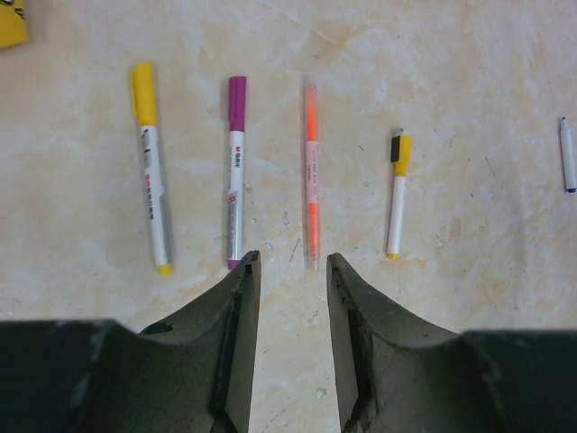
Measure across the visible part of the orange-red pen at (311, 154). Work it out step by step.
True size ≈ 15.4 cm
Opposite edges: (309, 77), (314, 268)
Size in the image = √((314 - 309)² + (268 - 77)²) = 191 px
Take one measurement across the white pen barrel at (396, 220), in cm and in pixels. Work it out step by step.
True size ≈ 7.1 cm
Opposite edges: (392, 257), (401, 176)
Size in the image = √((401 - 392)² + (257 - 176)²) = 81 px
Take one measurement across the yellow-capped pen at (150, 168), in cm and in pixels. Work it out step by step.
True size ≈ 14.1 cm
Opposite edges: (140, 62), (161, 274)
Size in the image = √((161 - 140)² + (274 - 62)²) = 213 px
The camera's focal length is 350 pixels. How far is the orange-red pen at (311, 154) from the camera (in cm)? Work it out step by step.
Depth = focal length · true size / size in the image = 350 · 15.4 / 191 = 28.2 cm
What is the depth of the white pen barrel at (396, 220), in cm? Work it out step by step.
Depth = focal length · true size / size in the image = 350 · 7.1 / 81 = 30.7 cm
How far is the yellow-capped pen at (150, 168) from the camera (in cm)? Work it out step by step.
Depth = focal length · true size / size in the image = 350 · 14.1 / 213 = 23.2 cm
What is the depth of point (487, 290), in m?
0.35
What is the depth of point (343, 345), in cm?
10.2
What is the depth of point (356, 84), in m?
0.30
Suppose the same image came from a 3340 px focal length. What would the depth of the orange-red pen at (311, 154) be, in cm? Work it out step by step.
Depth = focal length · true size / size in the image = 3340 · 15.4 / 191 = 269.3 cm
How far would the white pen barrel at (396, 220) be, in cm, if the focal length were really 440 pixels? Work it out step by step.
Depth = focal length · true size / size in the image = 440 · 7.1 / 81 = 38.6 cm
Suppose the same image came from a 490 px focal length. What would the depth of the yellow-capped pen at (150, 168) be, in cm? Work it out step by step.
Depth = focal length · true size / size in the image = 490 · 14.1 / 213 = 32.4 cm
